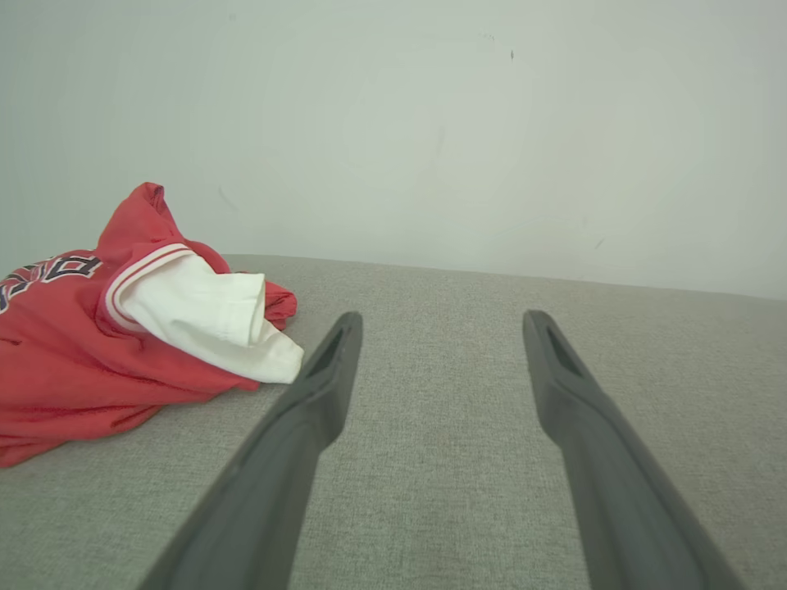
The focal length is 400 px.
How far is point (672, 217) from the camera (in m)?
0.621
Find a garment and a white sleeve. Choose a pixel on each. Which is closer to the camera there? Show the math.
Garment: pixel (70, 378), depth ≈ 21.3 cm
White sleeve: pixel (197, 308), depth ≈ 23.4 cm
Compare the depths: 21.3 < 23.4
Closer to the camera: garment
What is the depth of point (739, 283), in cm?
67.2
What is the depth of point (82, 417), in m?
0.220
